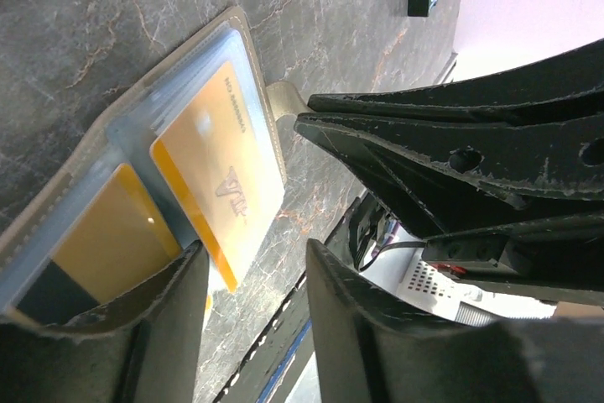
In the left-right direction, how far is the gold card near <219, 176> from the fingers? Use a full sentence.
Lining my fingers up with the gold card near <219, 176> takes a sideways move of 1.5 centimeters left.

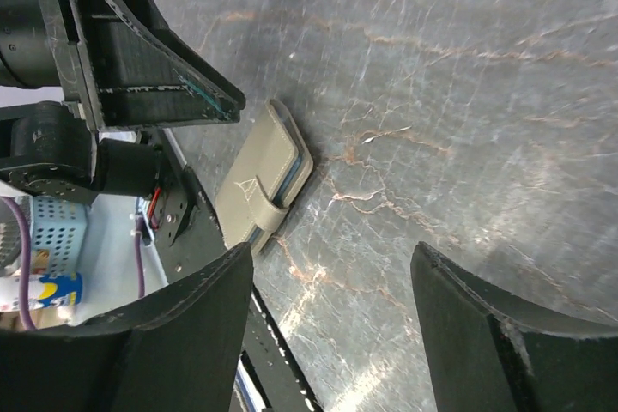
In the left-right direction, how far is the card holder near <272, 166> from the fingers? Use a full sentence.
Lining my fingers up with the card holder near <272, 166> takes a sideways move of 4.1 centimeters left.

